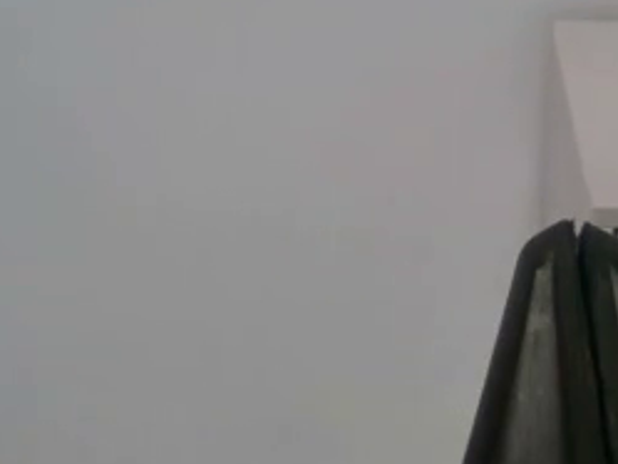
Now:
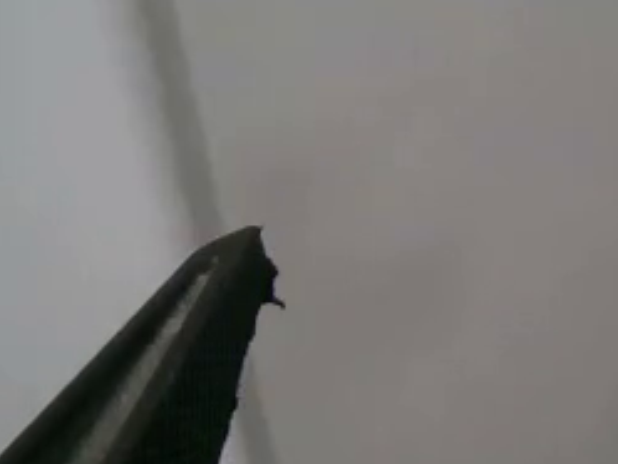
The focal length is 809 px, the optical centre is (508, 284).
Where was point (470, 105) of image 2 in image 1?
out of view
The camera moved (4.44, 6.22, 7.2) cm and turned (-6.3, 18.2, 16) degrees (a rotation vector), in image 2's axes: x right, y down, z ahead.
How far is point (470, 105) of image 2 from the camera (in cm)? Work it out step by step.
In image 1: out of view, so can't triangulate
Depth by eye ≈ 25.2 cm
